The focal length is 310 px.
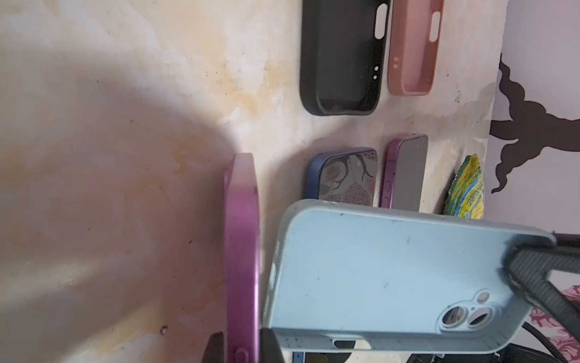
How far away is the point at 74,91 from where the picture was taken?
7.5 centimetres

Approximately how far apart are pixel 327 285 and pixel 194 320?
2.83 inches

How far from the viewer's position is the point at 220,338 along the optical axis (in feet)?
0.278

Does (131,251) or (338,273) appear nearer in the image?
(131,251)

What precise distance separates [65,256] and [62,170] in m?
0.023

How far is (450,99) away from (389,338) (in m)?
0.282

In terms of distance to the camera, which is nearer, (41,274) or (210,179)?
(41,274)

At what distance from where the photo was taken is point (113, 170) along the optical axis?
0.284 feet

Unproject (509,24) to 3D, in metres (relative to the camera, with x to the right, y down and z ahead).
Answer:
(0.391, -0.269, 0.640)

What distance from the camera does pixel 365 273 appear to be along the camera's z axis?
16.9 centimetres

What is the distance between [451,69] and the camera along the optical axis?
14.44 inches

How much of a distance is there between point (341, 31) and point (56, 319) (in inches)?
6.83

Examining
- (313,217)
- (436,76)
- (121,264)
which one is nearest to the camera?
(121,264)

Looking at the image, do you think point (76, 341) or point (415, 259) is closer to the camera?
point (76, 341)

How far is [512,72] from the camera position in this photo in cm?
65.4

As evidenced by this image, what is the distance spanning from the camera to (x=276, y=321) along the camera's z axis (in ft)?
0.539

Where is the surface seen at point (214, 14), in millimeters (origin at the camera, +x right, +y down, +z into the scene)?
(-28, -57, 108)

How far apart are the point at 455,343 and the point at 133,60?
0.221 metres

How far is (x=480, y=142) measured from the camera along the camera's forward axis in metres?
0.578

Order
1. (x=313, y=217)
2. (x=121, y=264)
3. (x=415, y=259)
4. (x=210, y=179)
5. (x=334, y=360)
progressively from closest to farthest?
1. (x=121, y=264)
2. (x=210, y=179)
3. (x=313, y=217)
4. (x=415, y=259)
5. (x=334, y=360)

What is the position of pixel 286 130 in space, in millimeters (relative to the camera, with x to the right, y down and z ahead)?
(-3, -23, 153)

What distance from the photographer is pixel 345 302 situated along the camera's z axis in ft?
0.568

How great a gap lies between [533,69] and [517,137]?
0.380 feet
